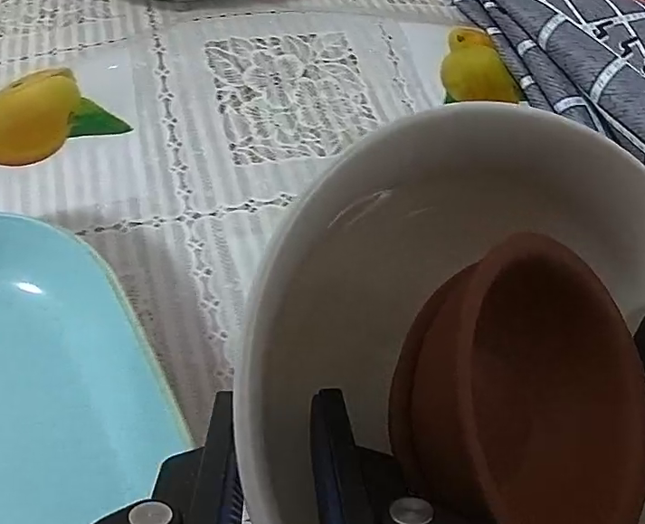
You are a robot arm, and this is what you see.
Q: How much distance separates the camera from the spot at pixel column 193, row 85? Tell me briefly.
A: 10 in.
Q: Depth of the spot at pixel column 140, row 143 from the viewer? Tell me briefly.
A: Depth: 9 in.
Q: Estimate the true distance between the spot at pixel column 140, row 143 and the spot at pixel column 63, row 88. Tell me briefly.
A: About 2 in.
